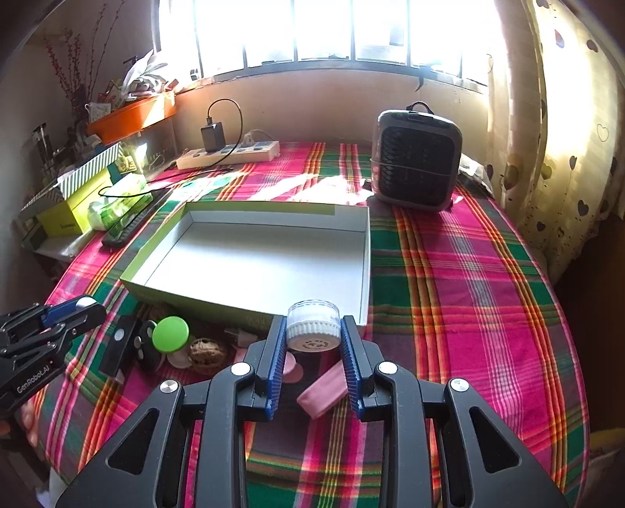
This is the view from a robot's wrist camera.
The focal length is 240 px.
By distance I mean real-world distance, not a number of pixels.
- d(the spot at (292,73), the spot at (499,246)): 56.6 cm
- the spot at (190,186) depth value: 40.7 cm
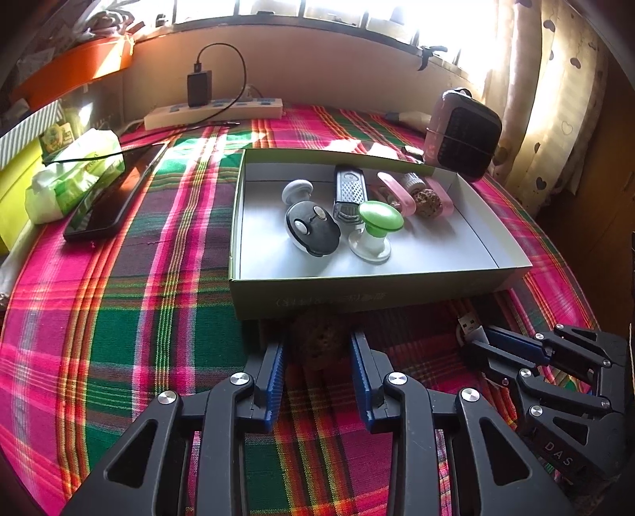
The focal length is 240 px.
- d(the spot at (345,264), the spot at (247,189)): 11.2 cm
- the spot at (345,264) depth value: 16.5 cm
